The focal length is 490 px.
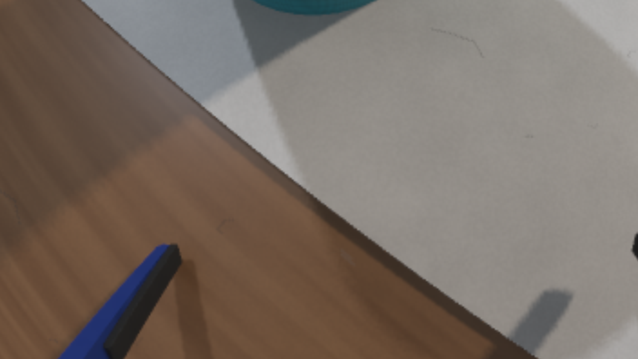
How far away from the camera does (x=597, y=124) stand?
92 millimetres

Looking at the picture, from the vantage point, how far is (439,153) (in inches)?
3.69

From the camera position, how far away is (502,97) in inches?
3.74

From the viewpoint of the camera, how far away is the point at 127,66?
0.344ft

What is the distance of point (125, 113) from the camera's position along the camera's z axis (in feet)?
0.337

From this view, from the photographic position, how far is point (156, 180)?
0.326ft

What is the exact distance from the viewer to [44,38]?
109mm
